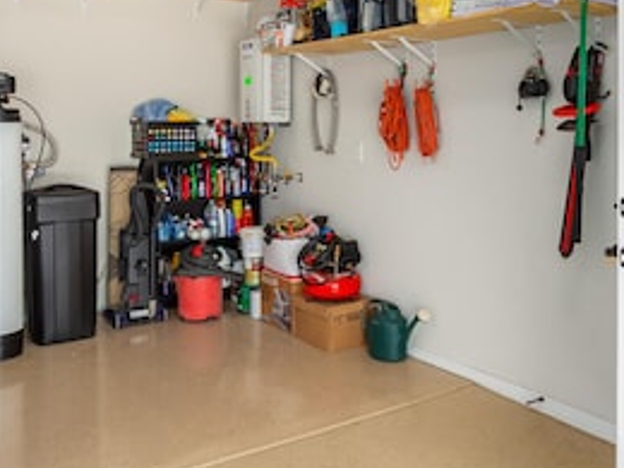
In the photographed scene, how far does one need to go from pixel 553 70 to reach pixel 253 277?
2.60m

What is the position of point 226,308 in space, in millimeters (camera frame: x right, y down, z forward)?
(-550, 479, 5192)

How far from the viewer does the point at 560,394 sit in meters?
3.18

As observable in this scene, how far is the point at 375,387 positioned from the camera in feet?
11.9

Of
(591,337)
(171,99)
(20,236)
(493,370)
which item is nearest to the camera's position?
(591,337)

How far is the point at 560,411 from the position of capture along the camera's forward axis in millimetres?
3170

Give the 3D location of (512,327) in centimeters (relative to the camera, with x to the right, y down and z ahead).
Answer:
(95, 43, 340)

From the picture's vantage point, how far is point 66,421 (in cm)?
342

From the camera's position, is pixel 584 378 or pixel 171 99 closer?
pixel 584 378

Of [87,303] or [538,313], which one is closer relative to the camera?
[538,313]

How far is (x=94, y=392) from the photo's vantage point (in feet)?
12.3

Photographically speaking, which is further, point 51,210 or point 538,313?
point 51,210

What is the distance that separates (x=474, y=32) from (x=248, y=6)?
249 cm

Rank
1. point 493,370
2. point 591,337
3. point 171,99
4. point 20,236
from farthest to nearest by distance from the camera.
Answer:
point 171,99 > point 20,236 > point 493,370 > point 591,337

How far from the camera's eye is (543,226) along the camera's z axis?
3156 millimetres

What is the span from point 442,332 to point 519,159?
1081 mm

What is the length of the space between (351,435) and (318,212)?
1921 mm

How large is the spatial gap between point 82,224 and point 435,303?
2101 millimetres

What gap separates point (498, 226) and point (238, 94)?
2.60 metres

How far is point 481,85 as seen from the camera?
3.39 m

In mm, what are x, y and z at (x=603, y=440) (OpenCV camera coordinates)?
(1184, 821, 2954)

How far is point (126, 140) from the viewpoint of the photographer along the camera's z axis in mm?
5075

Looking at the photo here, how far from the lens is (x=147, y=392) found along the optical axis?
3.72m
